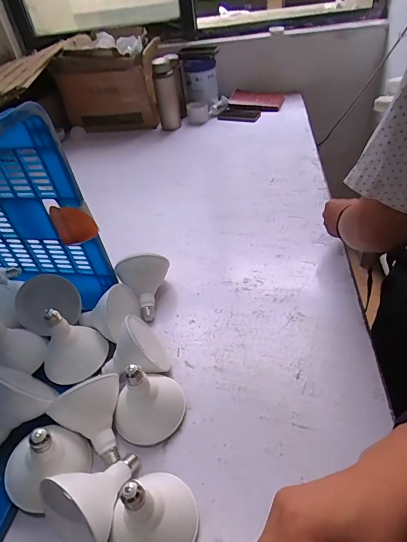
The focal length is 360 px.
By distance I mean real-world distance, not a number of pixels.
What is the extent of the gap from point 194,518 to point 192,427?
12.3 cm

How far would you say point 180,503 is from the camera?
19.07 inches

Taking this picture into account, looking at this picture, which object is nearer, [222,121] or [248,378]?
[248,378]

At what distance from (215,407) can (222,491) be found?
0.122m

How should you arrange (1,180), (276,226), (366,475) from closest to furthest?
(366,475)
(1,180)
(276,226)

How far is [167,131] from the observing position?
1.446 meters

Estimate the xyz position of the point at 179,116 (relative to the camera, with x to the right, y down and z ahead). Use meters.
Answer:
(-0.094, -0.594, 1.396)

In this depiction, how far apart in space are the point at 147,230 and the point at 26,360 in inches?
20.54

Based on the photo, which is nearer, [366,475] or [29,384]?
[366,475]

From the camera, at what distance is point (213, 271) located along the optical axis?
32.06 inches

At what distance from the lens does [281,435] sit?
0.544 meters

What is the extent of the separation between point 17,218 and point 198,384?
453 millimetres

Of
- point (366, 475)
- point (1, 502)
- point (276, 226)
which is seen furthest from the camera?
point (276, 226)

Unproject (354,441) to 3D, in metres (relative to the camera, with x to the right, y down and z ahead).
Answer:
(0.219, 0.247, 0.528)

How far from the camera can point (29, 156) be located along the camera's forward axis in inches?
22.74

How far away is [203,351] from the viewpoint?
26.46 inches

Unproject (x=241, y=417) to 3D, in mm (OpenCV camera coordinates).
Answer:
(60, 230, 574)

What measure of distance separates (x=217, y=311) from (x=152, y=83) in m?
0.987

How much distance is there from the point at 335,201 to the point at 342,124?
89.9cm

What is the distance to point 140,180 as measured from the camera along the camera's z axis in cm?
146.0

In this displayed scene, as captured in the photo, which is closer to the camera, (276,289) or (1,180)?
(1,180)

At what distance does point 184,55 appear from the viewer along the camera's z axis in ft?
4.557

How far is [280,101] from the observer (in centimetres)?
143.3
